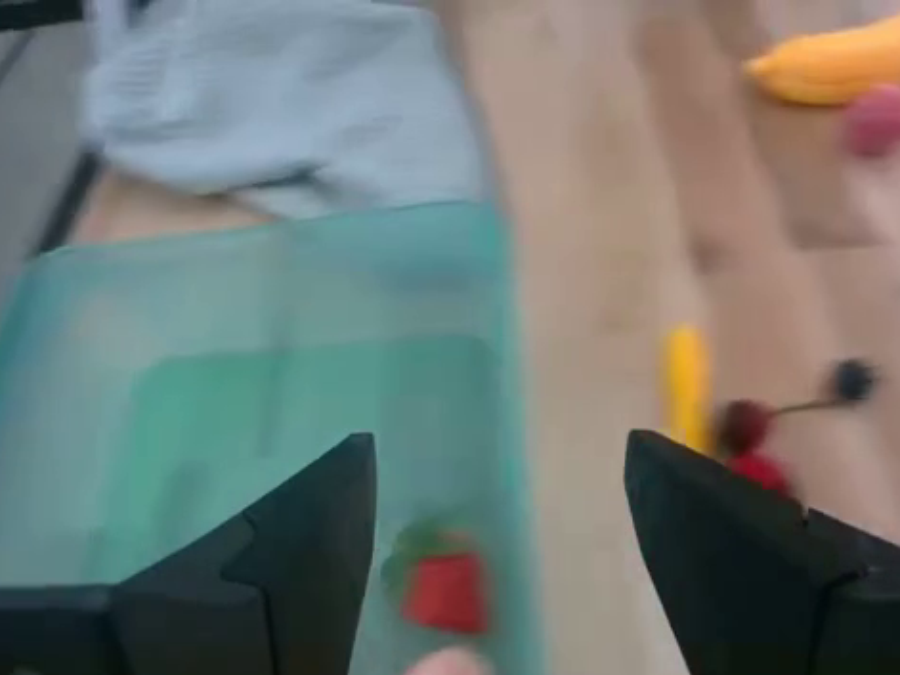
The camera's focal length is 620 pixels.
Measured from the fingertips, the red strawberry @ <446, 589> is 0.098 meters away.
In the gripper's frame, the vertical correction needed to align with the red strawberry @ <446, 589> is 0.080 meters down.
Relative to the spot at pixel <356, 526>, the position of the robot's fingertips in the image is higher.
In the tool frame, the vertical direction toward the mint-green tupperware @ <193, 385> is down.
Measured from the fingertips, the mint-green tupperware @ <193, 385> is 0.206 meters away.
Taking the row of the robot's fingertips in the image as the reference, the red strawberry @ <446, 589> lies below it.
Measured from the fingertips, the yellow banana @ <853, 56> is 0.307 meters away.
